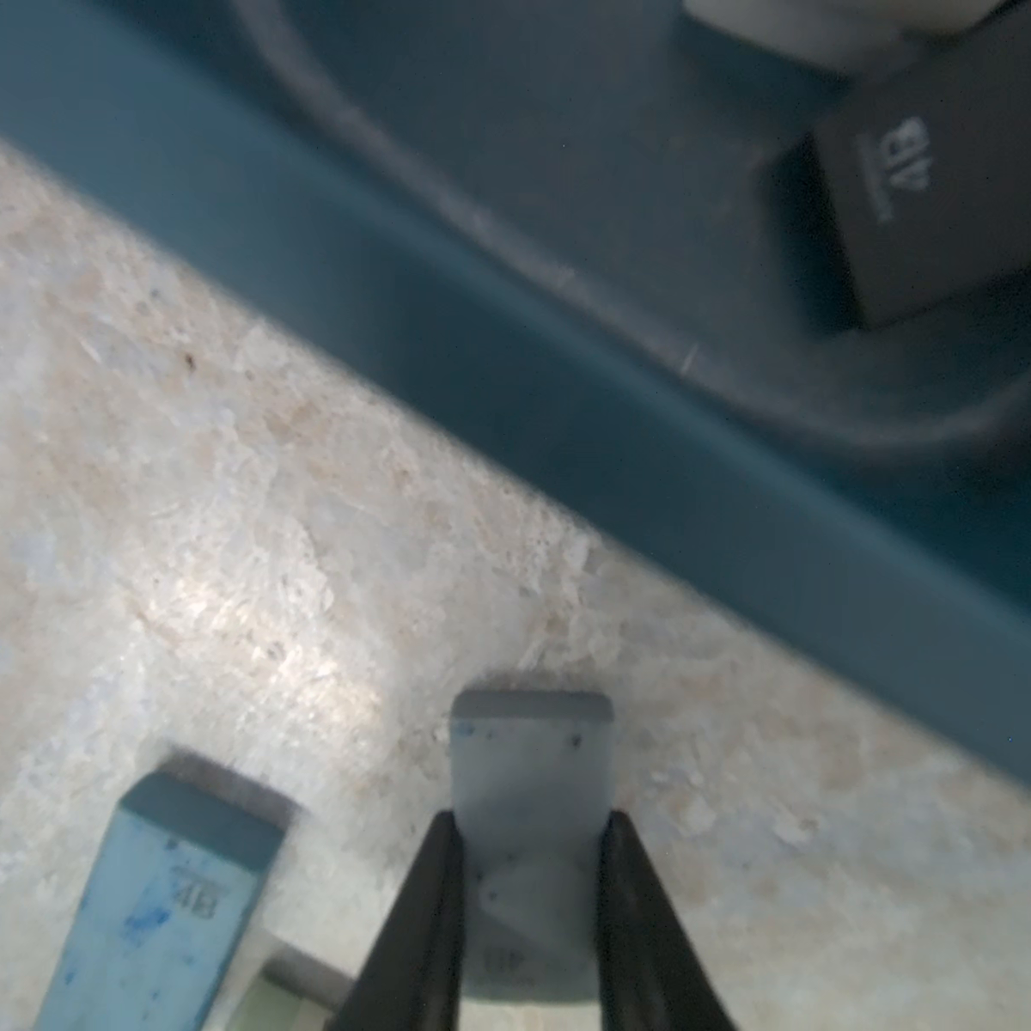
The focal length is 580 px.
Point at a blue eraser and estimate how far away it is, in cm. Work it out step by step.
Pixel: (175, 882)
Opposite edges: (83, 895), (231, 956)
Span in pixels = sqrt((231 - 83)^2 + (956 - 895)^2) = 160 px
Physical span: about 2.4 cm
Depth = focal length * physical span / span in pixels = 580 * 2.4 / 160 = 8.7 cm
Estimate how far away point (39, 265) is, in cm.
8.4
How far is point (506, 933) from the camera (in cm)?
8.5
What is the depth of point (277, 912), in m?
0.10
